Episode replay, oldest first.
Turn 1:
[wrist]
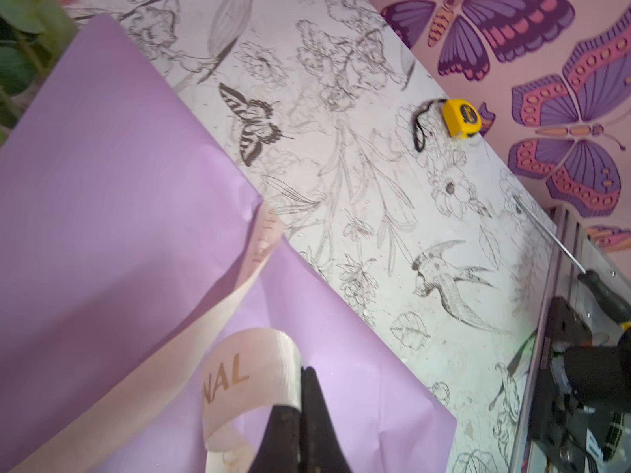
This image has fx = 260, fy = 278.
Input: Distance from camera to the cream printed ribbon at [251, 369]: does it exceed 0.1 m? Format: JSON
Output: {"answer": false}
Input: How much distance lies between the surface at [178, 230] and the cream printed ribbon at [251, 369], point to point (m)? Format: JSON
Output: {"answer_m": 0.11}
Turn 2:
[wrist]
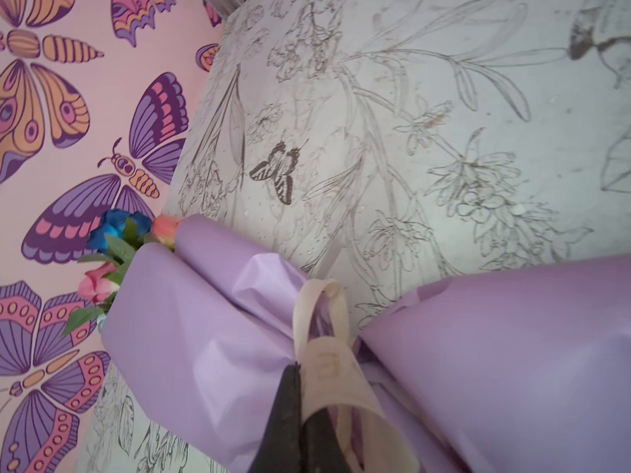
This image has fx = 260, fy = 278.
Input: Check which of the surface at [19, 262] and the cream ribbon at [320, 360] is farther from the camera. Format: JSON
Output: {"answer": "surface at [19, 262]"}
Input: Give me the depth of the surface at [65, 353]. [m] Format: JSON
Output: {"answer_m": 0.40}
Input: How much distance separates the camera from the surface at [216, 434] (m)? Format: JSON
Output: {"answer_m": 0.14}
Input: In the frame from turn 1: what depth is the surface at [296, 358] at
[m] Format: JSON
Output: {"answer_m": 0.09}
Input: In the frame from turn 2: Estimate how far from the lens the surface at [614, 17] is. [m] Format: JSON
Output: {"answer_m": 0.14}
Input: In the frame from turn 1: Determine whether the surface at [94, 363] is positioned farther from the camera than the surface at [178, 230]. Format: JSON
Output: {"answer": false}
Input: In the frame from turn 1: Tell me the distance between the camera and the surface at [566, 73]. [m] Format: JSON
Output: {"answer_m": 0.42}
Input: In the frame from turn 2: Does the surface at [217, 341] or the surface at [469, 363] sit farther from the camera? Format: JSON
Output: {"answer": "surface at [217, 341]"}
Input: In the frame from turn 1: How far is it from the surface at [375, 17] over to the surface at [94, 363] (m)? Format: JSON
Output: {"answer_m": 0.56}
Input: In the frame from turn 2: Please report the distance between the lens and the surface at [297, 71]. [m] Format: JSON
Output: {"answer_m": 0.31}
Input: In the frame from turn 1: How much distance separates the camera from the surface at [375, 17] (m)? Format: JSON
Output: {"answer_m": 0.45}
